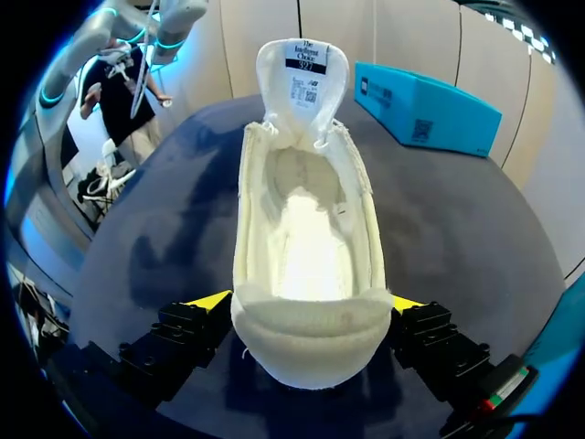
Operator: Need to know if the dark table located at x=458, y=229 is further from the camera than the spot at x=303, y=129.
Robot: yes
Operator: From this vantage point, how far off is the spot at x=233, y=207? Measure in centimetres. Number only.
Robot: 22.9
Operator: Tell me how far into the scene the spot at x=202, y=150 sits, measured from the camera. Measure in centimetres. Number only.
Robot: 35.1
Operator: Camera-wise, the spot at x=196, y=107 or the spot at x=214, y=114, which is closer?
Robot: spot at x=214, y=114
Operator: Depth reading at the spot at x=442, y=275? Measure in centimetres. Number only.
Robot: 15.4
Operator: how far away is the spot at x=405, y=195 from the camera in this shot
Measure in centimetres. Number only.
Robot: 22.8
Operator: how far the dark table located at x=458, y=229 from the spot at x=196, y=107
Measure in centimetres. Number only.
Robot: 219.6
